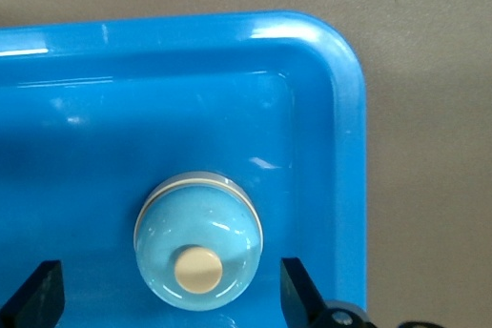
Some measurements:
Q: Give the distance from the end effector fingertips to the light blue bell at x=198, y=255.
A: 1.7 centimetres from the fingertips.
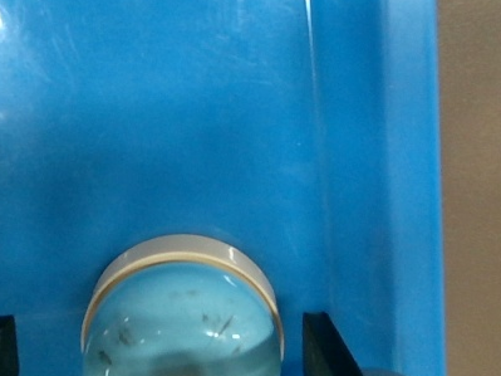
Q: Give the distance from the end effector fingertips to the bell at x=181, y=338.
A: 3.6 centimetres from the fingertips.
